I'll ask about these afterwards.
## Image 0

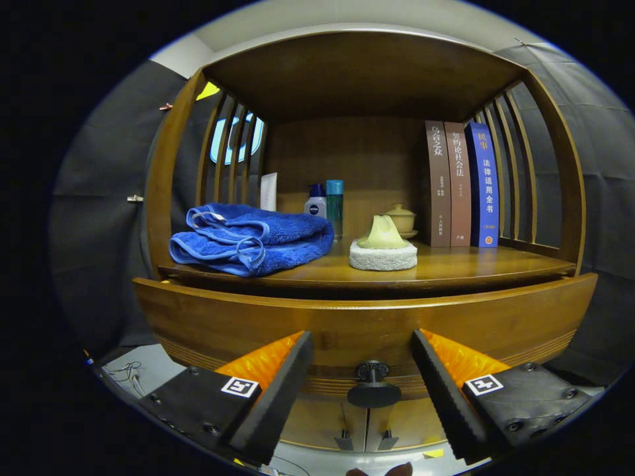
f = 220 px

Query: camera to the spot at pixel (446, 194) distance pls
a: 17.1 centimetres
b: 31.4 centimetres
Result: b
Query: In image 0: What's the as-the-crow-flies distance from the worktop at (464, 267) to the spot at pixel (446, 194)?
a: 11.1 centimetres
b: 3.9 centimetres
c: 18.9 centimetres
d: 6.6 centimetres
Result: c
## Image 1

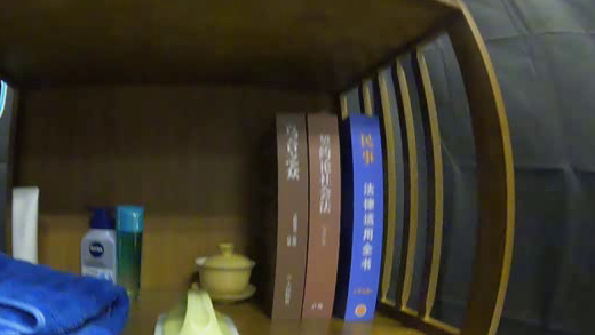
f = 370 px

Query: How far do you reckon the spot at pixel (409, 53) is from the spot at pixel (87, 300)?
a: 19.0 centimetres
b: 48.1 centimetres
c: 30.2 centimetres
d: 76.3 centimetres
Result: b
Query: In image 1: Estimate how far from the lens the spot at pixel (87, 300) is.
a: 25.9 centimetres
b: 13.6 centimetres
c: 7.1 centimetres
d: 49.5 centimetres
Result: a
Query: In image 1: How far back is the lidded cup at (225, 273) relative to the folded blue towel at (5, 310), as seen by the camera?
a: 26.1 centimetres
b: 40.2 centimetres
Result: a
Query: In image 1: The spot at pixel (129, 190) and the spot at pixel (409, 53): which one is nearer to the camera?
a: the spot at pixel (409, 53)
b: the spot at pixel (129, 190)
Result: a
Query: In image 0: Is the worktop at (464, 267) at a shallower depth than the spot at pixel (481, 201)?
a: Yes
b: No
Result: a
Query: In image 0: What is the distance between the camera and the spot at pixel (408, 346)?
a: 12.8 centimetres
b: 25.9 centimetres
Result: a
